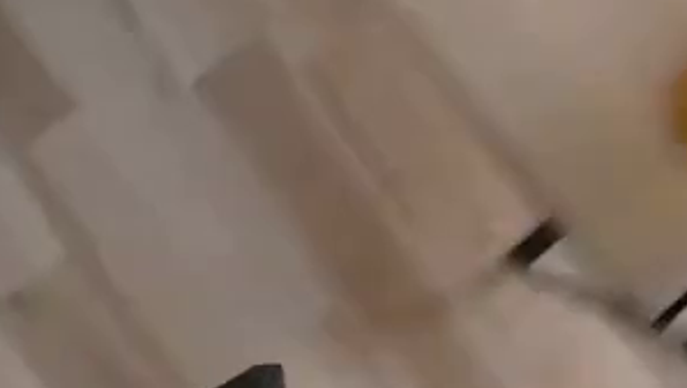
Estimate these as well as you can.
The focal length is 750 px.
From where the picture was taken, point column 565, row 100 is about 0.339 m away.
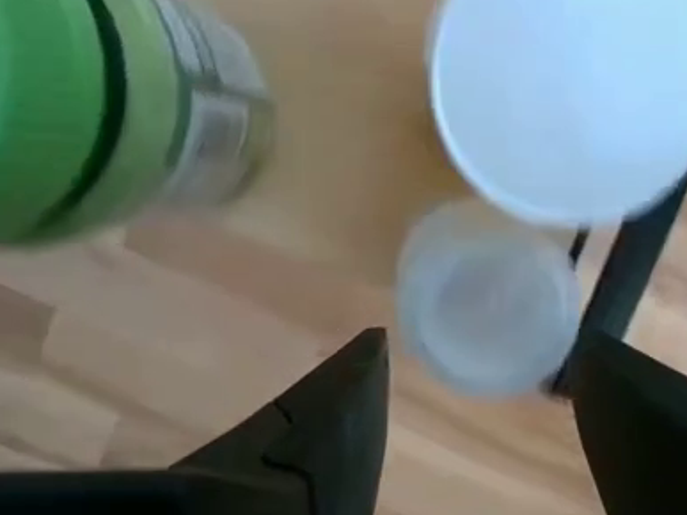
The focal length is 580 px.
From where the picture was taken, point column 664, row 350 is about 0.292 m away.
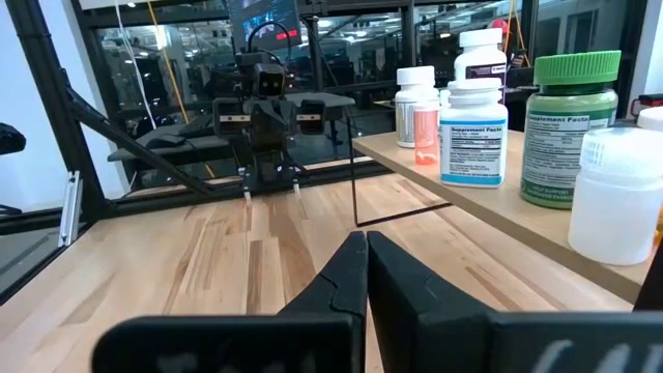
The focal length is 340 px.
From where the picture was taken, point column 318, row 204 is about 0.652 m away.
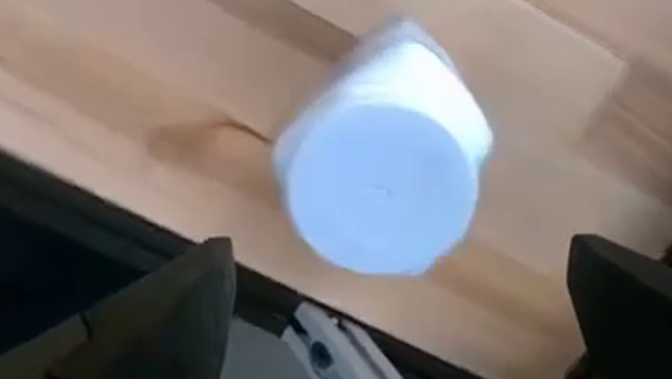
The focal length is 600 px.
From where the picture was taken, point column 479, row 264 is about 0.225 m away.
